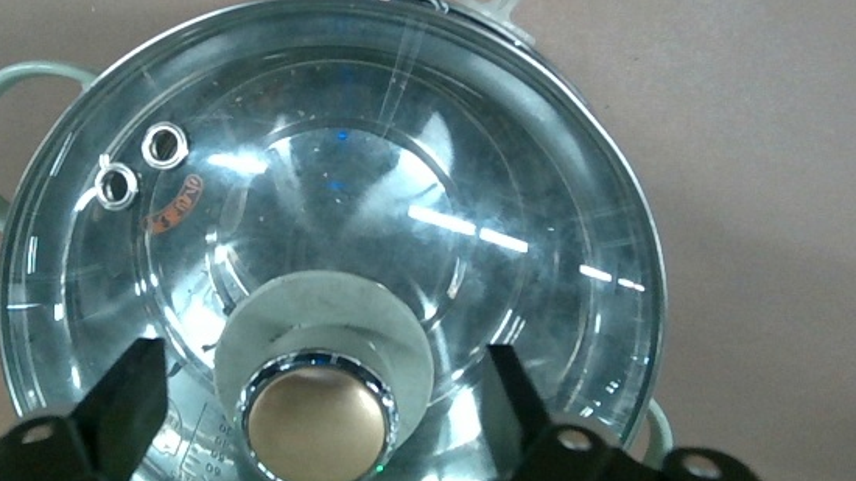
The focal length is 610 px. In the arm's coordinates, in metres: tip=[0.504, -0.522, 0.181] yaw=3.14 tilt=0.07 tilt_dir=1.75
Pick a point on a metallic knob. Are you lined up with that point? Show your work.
Metallic knob: at (321, 424)
Going straight down, the gripper lands at: (324, 381)
Gap right in the image ≈ -0.001 m
Gap up in the image ≈ -0.008 m
Image right, in the arm's axes = (cos(yaw), sin(yaw)) = (cos(3.14), sin(3.14)) = (-1.000, 0.002)
Image up, in the arm's axes = (-sin(yaw), cos(yaw)) = (-0.002, -1.000)
Move = gap right · image right + gap up · image up = -0.001 · (-1.000, 0.002) + (-0.008) · (-0.002, -1.000) = (0.001, 0.008) m
Goal = tip + move = (0.504, -0.522) + (0.001, 0.008) = (0.505, -0.514) m
Length of the move = √(0.001² + 0.008²) = 0.008 m
Lined up (within 0.02 m)? 0.008 < 0.02, so yes
